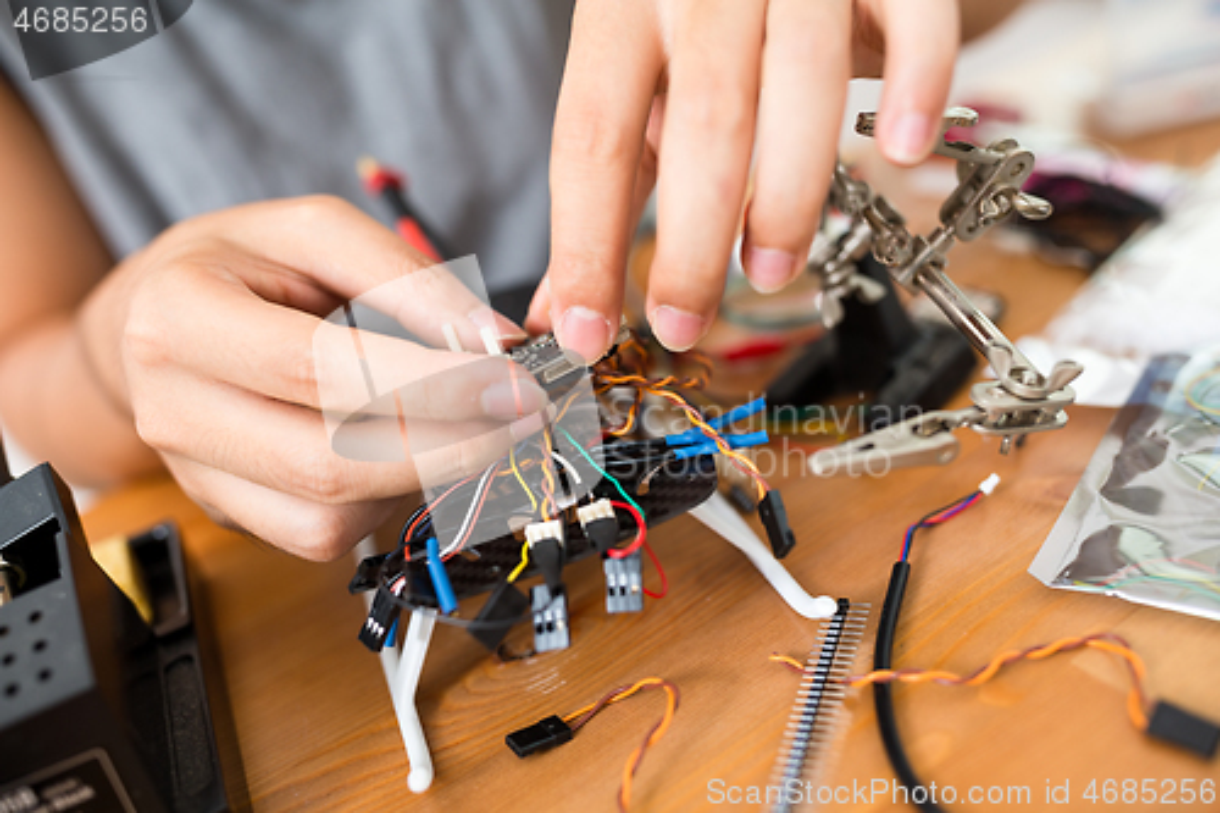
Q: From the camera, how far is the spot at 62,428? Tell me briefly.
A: 15.6 inches.
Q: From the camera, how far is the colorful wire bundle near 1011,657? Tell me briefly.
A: 8.7 inches.
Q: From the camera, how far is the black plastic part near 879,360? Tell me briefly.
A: 12.7 inches.
